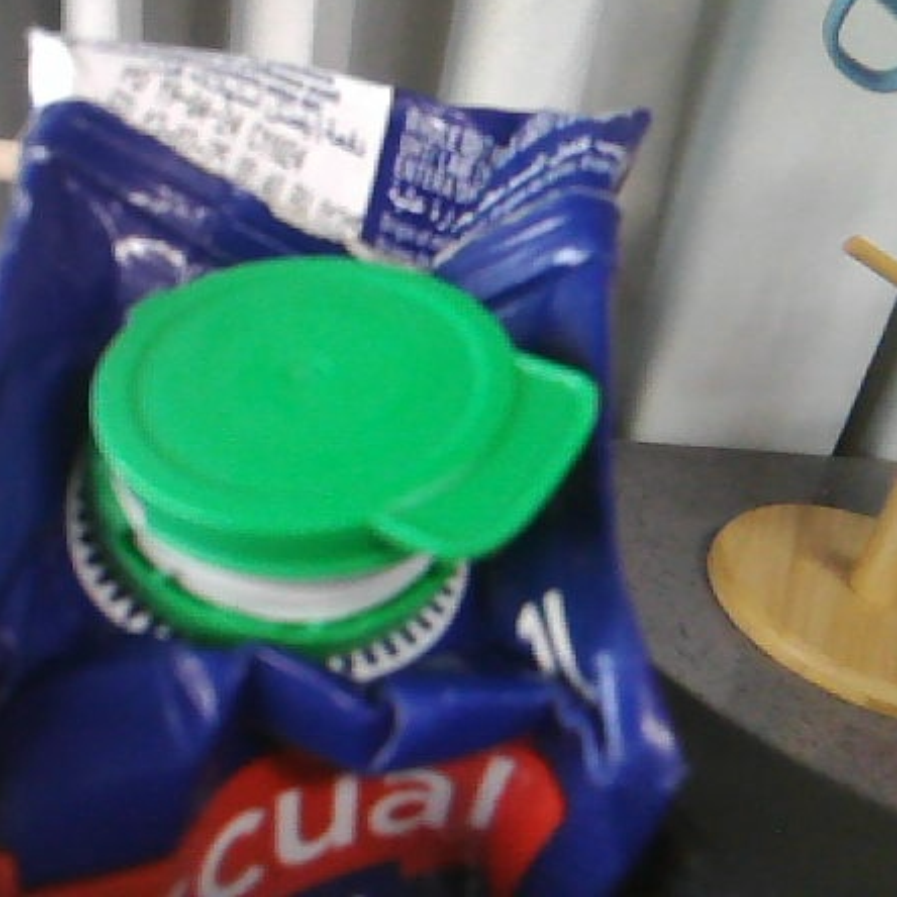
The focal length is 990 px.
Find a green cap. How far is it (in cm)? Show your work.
Location: (308, 417)
Edges: (91, 418), (594, 418)
Size in the image = 594 - 91 = 503 px
Actual size ≈ 3.4 cm
Depth = focal length · actual size / size in the image = 990 · 3.4 / 503 = 6.7 cm
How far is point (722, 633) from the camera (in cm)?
42.3
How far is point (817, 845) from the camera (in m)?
0.064
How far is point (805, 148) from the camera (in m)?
0.460
